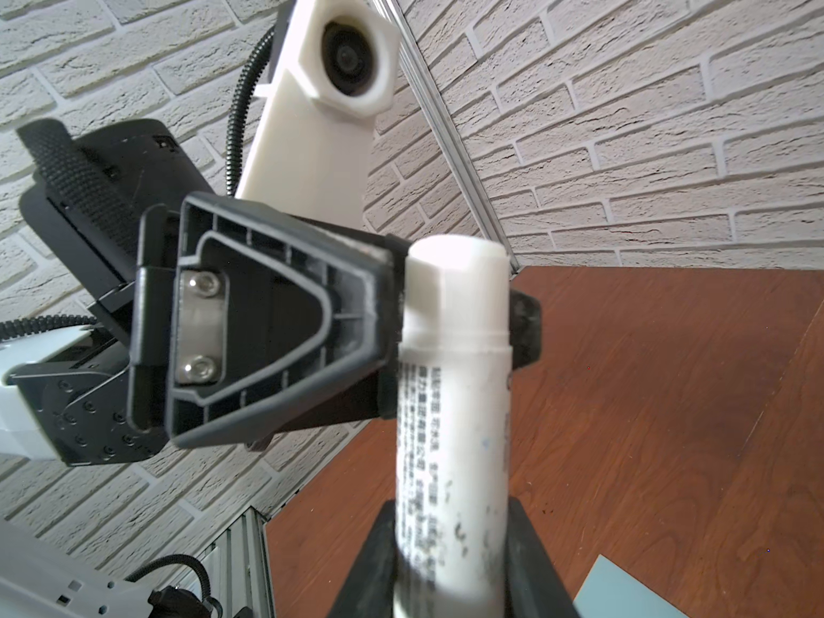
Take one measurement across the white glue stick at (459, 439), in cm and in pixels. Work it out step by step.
Physical size ≈ 2.3 cm
Opposite edges: (397, 438), (508, 440)
Size in pixels = √((508 - 397)² + (440 - 438)²) = 111 px
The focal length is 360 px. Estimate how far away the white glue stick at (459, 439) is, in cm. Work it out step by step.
Distance from the camera = focal length × physical size / size in pixels = 360 × 2.3 / 111 = 7.5 cm
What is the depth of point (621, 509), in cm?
33.7
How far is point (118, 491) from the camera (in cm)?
56.6
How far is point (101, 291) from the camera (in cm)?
16.1
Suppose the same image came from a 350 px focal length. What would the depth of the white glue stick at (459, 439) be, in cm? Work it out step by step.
Distance from the camera = focal length × physical size / size in pixels = 350 × 2.3 / 111 = 7.3 cm
